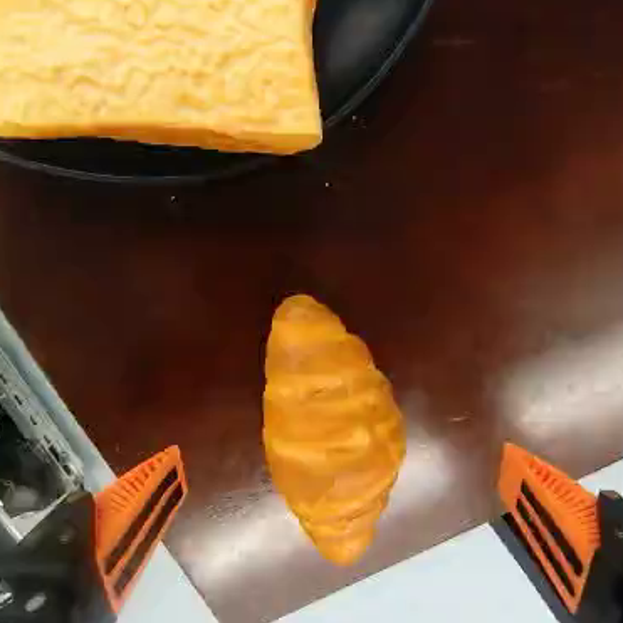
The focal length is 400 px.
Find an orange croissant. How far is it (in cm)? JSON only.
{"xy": [328, 427], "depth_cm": 17.0}
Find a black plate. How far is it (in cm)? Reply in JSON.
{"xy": [388, 47], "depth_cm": 15.2}
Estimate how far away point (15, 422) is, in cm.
81.9
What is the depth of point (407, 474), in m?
0.234
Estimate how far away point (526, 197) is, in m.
0.198
